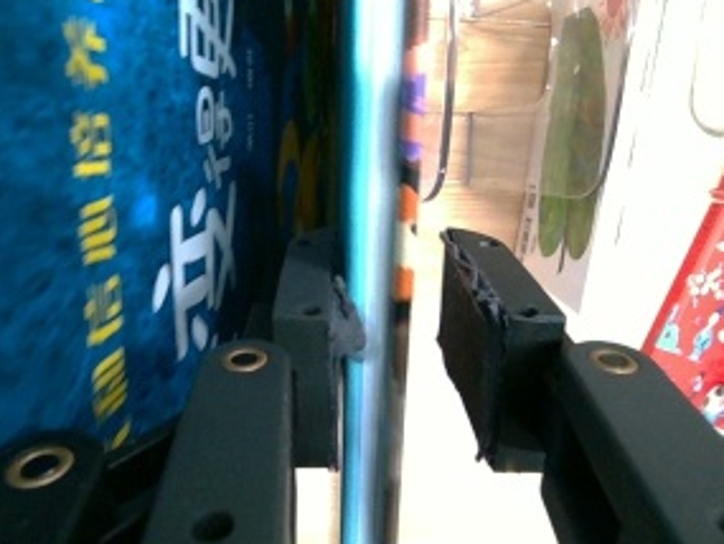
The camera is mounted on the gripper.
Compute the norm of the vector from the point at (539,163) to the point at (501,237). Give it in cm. 8.3cm
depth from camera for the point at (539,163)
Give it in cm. 31.1cm
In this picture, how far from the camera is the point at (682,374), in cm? 45.6cm
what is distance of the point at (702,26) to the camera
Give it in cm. 29.1cm
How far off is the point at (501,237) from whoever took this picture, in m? 0.385m
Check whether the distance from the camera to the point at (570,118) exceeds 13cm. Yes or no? yes
